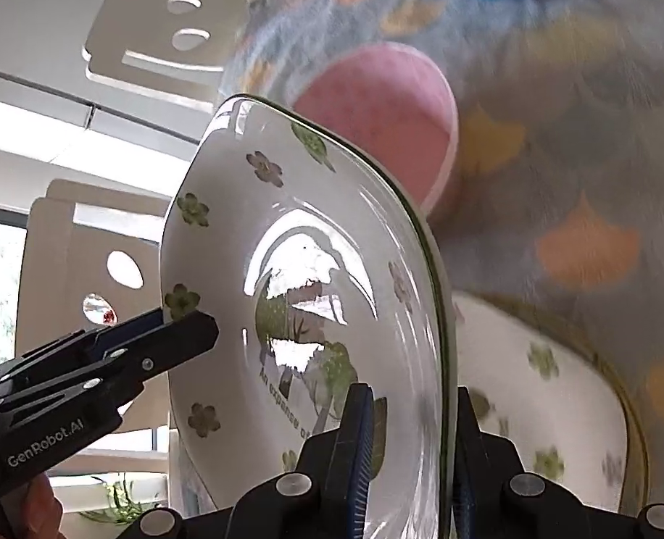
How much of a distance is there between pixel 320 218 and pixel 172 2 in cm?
56.9

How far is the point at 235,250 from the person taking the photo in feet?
0.63

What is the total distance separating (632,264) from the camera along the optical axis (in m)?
0.18

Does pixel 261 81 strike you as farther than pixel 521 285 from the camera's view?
Yes

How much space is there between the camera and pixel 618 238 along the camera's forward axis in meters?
0.19

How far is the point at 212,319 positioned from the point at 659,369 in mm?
211

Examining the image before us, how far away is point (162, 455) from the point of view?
0.52 m

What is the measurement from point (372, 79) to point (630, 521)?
26.7 cm

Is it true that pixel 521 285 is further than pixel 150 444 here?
No

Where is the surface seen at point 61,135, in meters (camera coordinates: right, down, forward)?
(-0.675, -0.327, 0.919)

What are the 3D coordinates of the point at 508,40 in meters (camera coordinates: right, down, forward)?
(0.109, -0.150, 0.247)

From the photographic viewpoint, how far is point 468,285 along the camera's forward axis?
24.1 cm

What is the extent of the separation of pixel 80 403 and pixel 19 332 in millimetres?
424

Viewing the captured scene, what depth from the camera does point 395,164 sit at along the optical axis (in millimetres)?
285

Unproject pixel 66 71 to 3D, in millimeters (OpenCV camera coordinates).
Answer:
(-612, -440, 805)

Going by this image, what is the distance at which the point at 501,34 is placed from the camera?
0.25 m

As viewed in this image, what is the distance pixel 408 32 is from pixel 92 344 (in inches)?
11.74

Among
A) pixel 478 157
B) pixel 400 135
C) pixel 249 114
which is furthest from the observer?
pixel 400 135

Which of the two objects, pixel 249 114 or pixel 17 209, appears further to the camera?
pixel 17 209

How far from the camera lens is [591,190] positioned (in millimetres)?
201

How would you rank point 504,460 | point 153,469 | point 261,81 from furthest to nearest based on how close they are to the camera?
point 153,469 → point 261,81 → point 504,460

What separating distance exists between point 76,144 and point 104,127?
15.5cm

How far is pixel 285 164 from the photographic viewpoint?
0.526 ft
